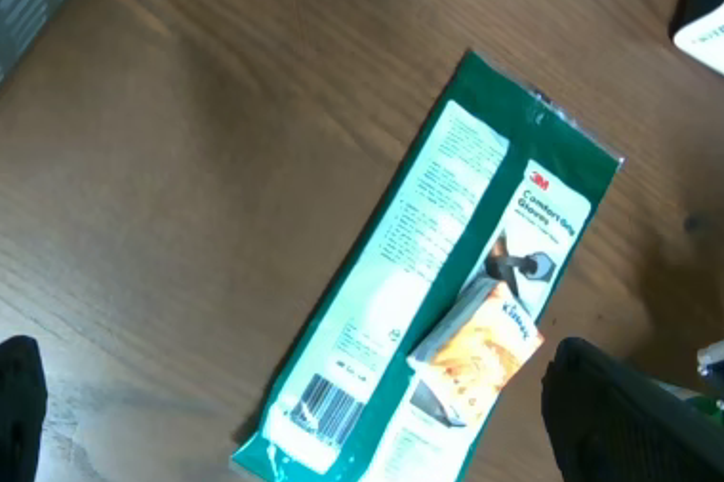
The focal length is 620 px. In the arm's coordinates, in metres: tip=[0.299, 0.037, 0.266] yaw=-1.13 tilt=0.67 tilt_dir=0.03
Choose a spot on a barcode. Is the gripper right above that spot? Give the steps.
Barcode: pixel (324, 414)
Spot straight below the gripper: (151, 276)
Gap right in the image ≈ 0.101 m
Gap up in the image ≈ -0.080 m
Image right, in the arm's axes = (cos(yaw), sin(yaw)) = (cos(-1.13), sin(-1.13)) = (0.427, -0.904)
Image up, in the arm's axes = (-sin(yaw), cos(yaw)) = (0.904, 0.427)
Move = gap right · image right + gap up · image up = 0.101 · (0.427, -0.904) + (-0.080) · (0.904, 0.427) = (-0.029, -0.125) m
Goal = tip + move = (0.299, 0.037) + (-0.029, -0.125) = (0.270, -0.088) m
Distance to move = √((-0.029)² + (-0.125)²) = 0.128 m
Lined up (within 0.02 m)? 0.128 ≥ 0.02, so no
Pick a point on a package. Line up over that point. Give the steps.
Package: pixel (481, 216)
Spot straight below the gripper: (151, 276)
Gap right in the image ≈ 0.207 m
Gap up in the image ≈ 0.037 m
Image right, in the arm's axes = (cos(yaw), sin(yaw)) = (cos(-1.13), sin(-1.13)) = (0.427, -0.904)
Image up, in the arm's axes = (-sin(yaw), cos(yaw)) = (0.904, 0.427)
Move = gap right · image right + gap up · image up = 0.207 · (0.427, -0.904) + 0.037 · (0.904, 0.427) = (0.122, -0.171) m
Goal = tip + move = (0.299, 0.037) + (0.122, -0.171) = (0.421, -0.134) m
Distance to move = √(0.122² + (-0.171)²) = 0.210 m
Lined up before the move (within 0.02 m)? 0.210 ≥ 0.02, so no
